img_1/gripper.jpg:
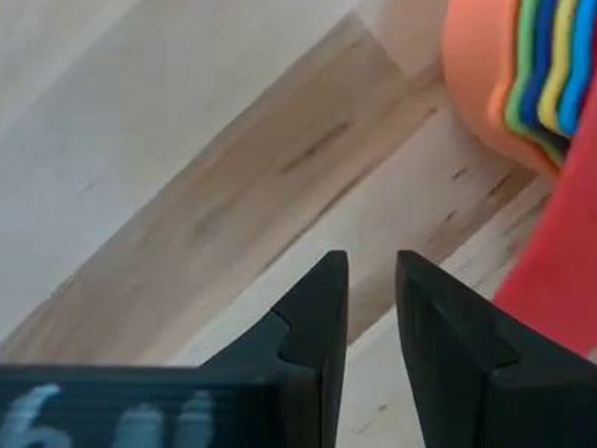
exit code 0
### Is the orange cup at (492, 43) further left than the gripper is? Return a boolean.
False

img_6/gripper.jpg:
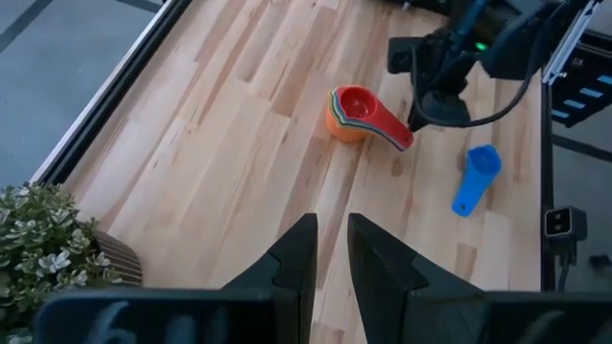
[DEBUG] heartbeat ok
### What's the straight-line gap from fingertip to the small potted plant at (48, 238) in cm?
26.5

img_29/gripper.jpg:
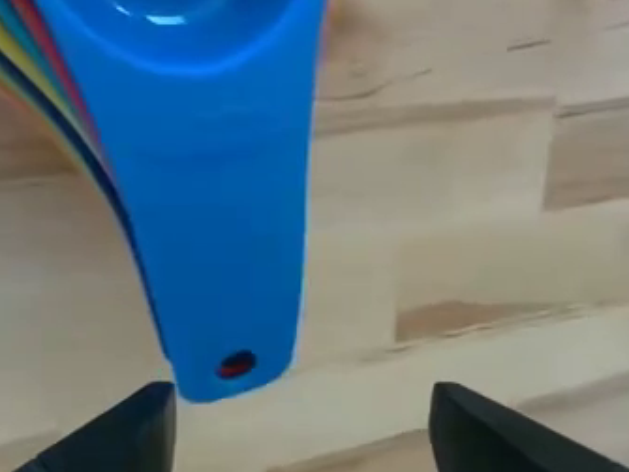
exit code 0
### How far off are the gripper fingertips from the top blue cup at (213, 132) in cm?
5.3

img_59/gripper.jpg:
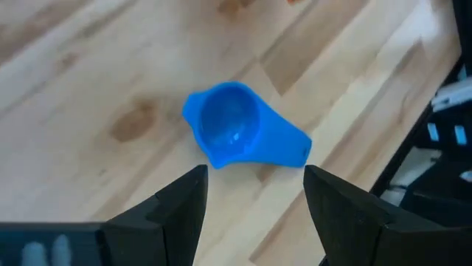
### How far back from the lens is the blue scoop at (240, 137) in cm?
17.6

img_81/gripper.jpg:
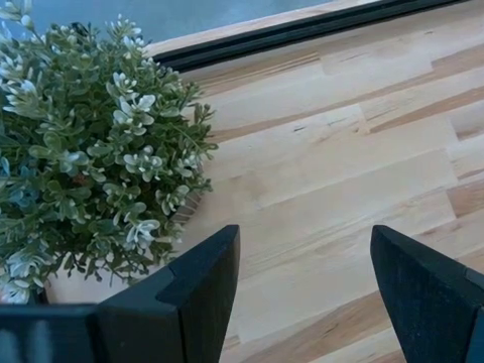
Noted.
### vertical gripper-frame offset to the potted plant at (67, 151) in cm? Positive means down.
-1.7

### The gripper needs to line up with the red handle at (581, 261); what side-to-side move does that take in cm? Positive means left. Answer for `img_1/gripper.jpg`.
-4.9

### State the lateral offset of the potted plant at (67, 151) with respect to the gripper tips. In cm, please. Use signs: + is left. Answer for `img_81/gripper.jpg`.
11.3

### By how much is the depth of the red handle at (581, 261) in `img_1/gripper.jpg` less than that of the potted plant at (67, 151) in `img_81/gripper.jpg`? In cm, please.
4.3

